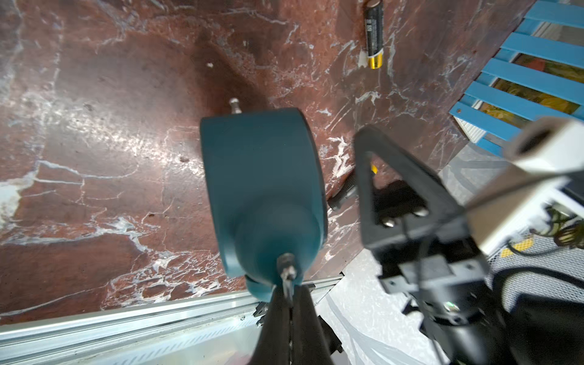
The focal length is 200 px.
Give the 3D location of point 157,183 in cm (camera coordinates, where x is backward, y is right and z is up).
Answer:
(-15.5, -10.1, -0.2)

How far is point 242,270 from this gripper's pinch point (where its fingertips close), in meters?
0.03

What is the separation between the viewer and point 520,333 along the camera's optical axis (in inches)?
5.38

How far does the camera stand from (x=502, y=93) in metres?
0.33

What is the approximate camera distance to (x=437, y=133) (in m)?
0.41

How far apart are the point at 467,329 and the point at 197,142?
243 mm

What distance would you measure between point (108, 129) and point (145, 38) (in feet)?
0.17

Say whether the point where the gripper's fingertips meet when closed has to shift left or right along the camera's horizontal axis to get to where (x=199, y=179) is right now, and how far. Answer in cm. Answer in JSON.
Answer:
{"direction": "left", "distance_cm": 7.7}

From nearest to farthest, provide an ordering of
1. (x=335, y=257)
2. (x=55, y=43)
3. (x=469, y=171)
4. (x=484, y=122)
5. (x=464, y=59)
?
(x=55, y=43) → (x=464, y=59) → (x=484, y=122) → (x=335, y=257) → (x=469, y=171)

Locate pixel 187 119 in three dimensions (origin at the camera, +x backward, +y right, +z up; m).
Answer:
(-0.139, -0.070, 0.040)

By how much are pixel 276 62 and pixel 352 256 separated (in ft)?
2.02

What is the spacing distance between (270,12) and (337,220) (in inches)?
13.19

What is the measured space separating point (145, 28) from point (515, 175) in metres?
0.23

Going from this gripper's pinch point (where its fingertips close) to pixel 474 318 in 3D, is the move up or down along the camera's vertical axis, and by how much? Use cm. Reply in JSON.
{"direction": "down", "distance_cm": 4.7}

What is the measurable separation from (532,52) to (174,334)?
668mm

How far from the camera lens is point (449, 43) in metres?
0.25

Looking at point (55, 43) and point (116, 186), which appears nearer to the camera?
point (55, 43)

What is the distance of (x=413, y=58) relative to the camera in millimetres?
232

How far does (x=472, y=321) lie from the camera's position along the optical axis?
15.4 cm

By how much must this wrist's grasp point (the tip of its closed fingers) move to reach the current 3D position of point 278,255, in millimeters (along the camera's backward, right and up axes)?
(11, -5, 22)

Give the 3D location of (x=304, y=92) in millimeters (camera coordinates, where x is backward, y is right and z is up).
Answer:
(-179, 12, 73)

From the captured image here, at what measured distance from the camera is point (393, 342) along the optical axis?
627mm

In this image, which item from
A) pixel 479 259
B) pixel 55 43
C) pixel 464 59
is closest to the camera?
pixel 55 43

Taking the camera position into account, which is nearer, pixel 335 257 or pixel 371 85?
pixel 371 85

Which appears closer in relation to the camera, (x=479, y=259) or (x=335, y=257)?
(x=479, y=259)

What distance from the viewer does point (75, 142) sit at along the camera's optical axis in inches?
4.51

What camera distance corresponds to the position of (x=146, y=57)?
10.9 cm
